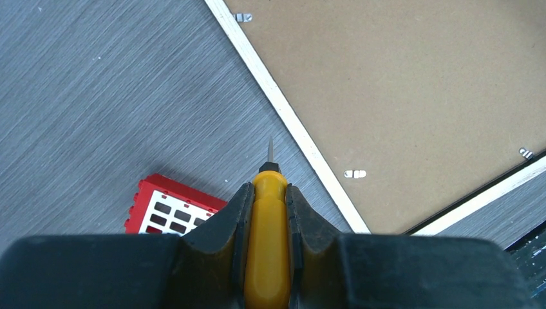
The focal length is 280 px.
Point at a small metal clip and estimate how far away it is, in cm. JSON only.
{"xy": [243, 17], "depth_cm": 27.7}
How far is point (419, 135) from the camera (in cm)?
30.0
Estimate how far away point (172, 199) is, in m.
0.29
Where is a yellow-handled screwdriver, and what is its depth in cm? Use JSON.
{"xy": [273, 280], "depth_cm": 5.2}
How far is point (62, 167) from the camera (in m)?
0.31
